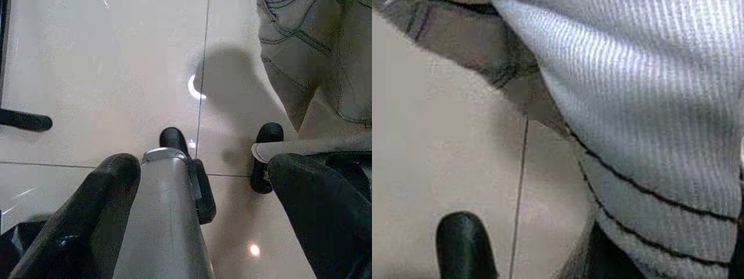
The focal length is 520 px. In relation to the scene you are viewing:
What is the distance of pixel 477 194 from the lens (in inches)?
26.94

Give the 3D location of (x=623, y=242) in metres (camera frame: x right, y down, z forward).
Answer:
(0.008, 0.013, 0.063)

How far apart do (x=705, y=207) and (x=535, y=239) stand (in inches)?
24.45

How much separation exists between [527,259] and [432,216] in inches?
5.46

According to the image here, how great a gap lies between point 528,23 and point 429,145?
25.65 inches

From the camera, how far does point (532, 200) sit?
66.7 centimetres

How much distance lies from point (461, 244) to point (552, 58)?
62.2 centimetres

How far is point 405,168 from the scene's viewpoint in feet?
2.318

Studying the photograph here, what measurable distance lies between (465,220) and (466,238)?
0.93 inches

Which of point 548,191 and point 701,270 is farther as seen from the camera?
point 548,191

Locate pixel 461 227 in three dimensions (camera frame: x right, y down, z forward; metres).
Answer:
(-0.120, 0.112, 0.667)

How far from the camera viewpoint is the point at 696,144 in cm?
5.8

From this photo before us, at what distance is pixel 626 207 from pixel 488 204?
63.1cm

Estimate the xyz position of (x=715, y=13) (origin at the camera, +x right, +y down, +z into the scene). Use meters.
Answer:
(0.017, -0.014, 0.055)

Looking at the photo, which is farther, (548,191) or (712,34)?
(548,191)

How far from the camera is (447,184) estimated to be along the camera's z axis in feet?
2.275

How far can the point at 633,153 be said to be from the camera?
0.200ft

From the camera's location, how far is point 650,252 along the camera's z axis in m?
0.061

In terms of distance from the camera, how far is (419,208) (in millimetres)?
702

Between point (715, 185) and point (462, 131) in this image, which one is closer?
point (715, 185)

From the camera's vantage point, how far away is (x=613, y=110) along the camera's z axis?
61mm
